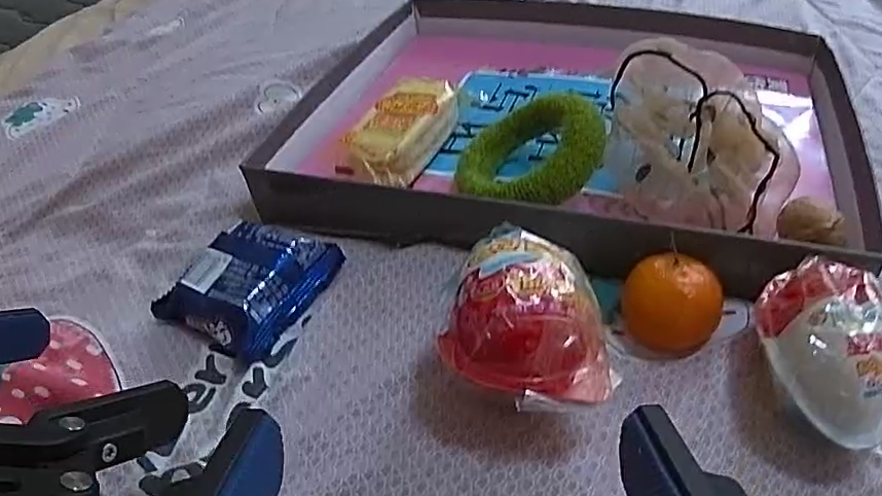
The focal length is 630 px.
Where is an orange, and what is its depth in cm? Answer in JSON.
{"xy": [672, 304], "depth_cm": 21.5}
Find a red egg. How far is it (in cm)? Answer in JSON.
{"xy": [527, 321], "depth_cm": 17.9}
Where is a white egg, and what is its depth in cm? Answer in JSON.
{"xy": [837, 346], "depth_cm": 16.6}
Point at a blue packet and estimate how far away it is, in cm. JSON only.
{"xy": [250, 290], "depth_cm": 24.2}
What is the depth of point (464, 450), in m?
0.196
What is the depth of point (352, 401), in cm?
21.8
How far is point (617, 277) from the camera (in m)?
0.256
